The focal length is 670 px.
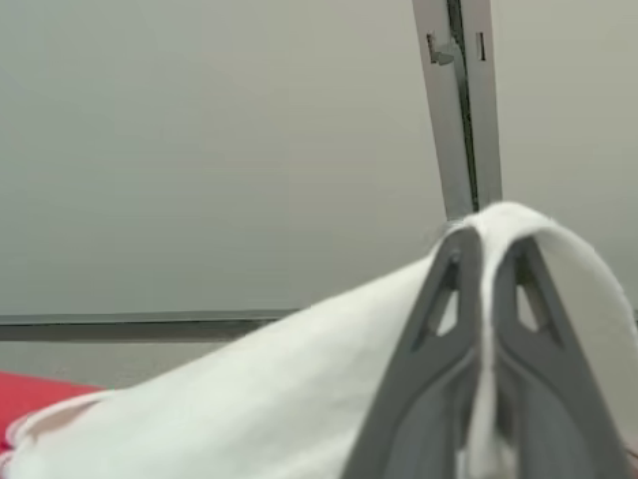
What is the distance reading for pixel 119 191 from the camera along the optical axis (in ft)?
3.244

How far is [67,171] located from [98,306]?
0.259 metres

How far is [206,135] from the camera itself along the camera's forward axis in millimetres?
892

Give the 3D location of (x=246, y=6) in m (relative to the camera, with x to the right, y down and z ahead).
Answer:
(-0.080, -0.259, 0.766)

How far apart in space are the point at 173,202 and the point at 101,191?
0.102m

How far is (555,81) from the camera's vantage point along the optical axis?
2.367 ft

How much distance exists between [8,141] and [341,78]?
471 millimetres

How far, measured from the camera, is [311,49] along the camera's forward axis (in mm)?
778

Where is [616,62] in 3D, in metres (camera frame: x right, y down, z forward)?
(0.324, -0.194, 0.686)

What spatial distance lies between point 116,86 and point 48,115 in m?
0.114

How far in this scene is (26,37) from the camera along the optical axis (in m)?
0.864

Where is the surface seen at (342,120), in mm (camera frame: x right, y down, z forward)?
(29, -144, 828)

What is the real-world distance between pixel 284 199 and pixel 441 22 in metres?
0.331

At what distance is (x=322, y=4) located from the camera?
2.426 ft

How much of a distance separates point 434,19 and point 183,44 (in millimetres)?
296

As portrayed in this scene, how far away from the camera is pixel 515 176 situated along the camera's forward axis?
0.814 m

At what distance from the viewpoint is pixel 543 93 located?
0.734 metres

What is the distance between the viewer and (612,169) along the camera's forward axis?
771 millimetres
